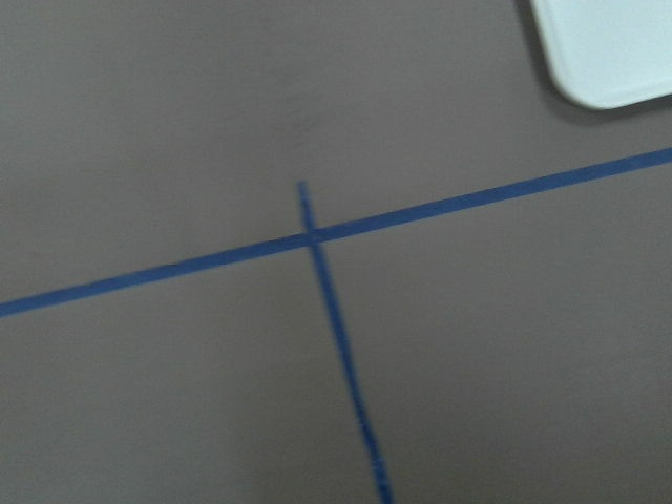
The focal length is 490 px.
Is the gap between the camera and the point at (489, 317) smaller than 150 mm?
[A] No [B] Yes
[A] No
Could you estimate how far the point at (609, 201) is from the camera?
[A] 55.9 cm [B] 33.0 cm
[B] 33.0 cm
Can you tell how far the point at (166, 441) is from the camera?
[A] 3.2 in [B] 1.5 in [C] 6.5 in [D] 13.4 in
[D] 13.4 in
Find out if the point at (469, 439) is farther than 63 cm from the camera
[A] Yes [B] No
[B] No
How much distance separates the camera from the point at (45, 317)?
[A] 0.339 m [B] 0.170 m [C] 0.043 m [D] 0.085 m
[A] 0.339 m
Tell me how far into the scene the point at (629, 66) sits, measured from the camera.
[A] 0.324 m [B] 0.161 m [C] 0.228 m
[A] 0.324 m
